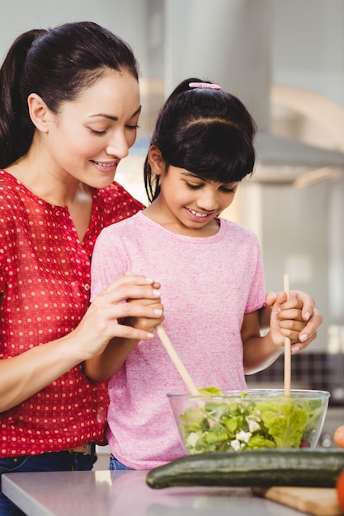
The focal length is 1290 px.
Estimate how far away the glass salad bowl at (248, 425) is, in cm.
179.6
